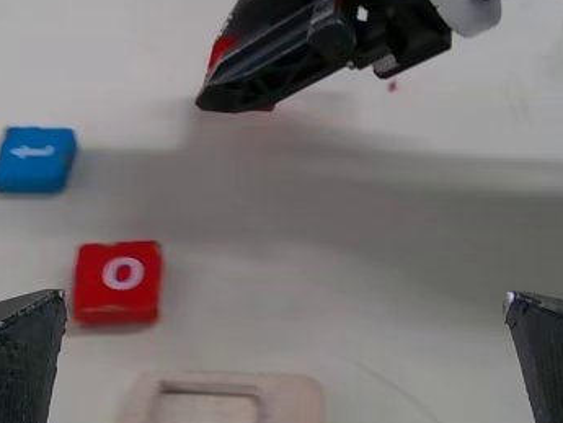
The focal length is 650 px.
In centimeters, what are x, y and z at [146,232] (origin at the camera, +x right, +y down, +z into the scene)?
(-5.2, 0.8, 24.6)

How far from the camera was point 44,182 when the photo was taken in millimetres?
258

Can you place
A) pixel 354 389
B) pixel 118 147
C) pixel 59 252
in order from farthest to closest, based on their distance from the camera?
pixel 118 147
pixel 59 252
pixel 354 389

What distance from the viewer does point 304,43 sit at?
0.227 meters

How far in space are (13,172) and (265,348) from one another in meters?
0.130

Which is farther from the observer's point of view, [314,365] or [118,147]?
[118,147]

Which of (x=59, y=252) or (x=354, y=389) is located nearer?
(x=354, y=389)

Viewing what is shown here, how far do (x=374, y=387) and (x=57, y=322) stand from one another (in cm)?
13.0

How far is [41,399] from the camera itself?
86 millimetres

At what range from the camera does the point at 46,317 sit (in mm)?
89

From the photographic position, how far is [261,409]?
19.3 centimetres

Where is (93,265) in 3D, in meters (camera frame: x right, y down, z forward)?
(-0.067, 0.019, 0.224)

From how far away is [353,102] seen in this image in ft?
1.004

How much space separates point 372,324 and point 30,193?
148 millimetres

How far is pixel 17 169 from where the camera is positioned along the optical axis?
25.9 cm

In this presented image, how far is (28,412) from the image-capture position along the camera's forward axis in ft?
0.263

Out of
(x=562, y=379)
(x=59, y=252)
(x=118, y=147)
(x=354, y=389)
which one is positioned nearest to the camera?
(x=562, y=379)

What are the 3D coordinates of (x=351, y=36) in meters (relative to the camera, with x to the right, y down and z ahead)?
(0.022, -0.056, 0.217)

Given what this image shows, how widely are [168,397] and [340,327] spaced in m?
0.062

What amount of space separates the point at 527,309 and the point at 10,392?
2.93 inches

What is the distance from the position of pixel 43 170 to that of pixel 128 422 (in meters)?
0.120

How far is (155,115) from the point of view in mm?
296

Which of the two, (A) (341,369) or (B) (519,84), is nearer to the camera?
(A) (341,369)
